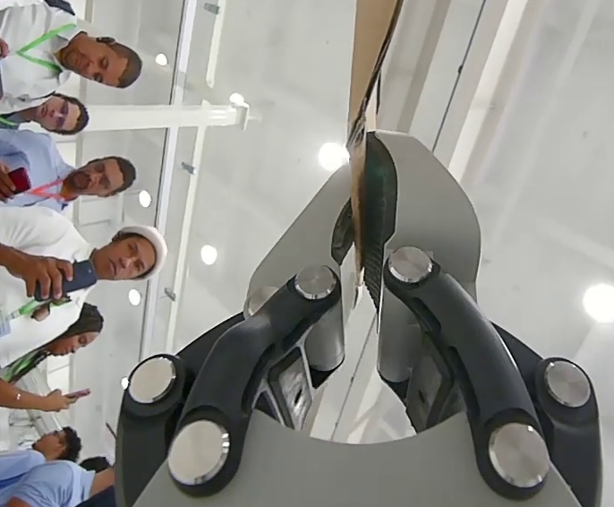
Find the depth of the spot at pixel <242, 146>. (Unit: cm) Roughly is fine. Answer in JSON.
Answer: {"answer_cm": 484}
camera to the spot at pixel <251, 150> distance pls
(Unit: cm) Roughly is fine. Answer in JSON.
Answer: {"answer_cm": 474}
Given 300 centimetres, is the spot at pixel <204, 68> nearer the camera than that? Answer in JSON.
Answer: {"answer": false}
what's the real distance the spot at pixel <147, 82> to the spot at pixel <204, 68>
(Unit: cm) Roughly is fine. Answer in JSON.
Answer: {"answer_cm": 73}
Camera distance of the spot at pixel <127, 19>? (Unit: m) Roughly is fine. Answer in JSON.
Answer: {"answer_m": 4.59}
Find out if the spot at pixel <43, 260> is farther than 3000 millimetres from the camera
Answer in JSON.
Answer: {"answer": false}
